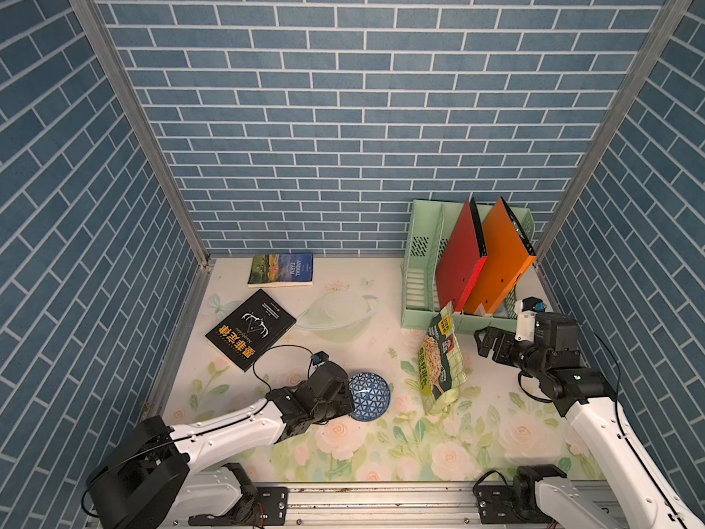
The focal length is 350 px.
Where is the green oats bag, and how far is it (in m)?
(442, 376), 0.810 m
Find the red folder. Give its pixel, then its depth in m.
(464, 269), 0.839 m
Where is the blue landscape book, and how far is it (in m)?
(268, 270), 1.179 m
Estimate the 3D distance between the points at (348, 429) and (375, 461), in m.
0.095
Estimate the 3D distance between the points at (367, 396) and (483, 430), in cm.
29.5
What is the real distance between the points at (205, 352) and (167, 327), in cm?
16.0
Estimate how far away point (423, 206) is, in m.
1.017
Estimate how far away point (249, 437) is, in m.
0.525
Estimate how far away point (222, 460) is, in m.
0.510
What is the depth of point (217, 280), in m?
1.175
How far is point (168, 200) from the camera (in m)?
1.051
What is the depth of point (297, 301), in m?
1.111
